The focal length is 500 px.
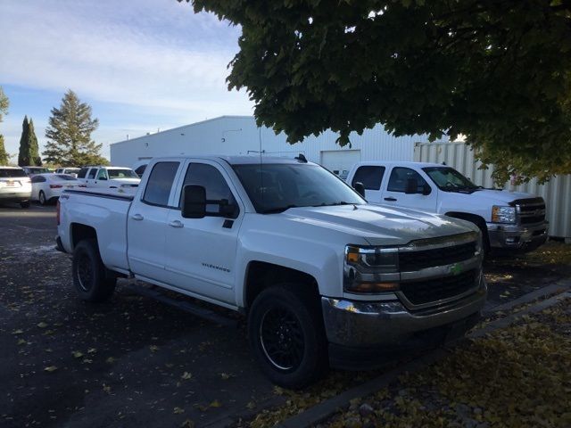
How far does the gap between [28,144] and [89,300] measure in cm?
7257

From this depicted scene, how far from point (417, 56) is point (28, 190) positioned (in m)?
20.3

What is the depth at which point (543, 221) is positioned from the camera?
925cm

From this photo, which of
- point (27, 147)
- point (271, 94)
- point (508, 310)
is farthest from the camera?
point (27, 147)

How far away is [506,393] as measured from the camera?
154 inches

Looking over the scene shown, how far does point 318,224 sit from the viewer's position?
3984 millimetres

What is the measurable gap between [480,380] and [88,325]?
427 centimetres

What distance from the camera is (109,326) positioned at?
5.77 meters

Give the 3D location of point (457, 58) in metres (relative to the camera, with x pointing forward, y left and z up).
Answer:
(4.74, -1.63, 1.48)

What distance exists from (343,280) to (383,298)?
312mm

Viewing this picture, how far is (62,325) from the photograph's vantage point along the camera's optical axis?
578 cm

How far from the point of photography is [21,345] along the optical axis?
5133 millimetres

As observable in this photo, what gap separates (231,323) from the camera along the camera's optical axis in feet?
15.1

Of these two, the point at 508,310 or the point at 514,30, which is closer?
the point at 514,30

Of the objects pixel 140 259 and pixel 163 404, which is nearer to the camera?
pixel 163 404

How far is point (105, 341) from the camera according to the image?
527 centimetres

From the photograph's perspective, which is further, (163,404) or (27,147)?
(27,147)

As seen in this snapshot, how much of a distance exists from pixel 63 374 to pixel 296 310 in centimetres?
226

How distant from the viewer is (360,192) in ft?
20.4

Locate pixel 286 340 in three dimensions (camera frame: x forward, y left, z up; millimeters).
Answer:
(4117, -11, -1043)

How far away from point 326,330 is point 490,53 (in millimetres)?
3447

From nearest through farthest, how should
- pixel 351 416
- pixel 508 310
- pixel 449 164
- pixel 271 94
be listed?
pixel 351 416 < pixel 271 94 < pixel 508 310 < pixel 449 164

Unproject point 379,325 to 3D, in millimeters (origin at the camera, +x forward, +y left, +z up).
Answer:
(3555, -671, -798)
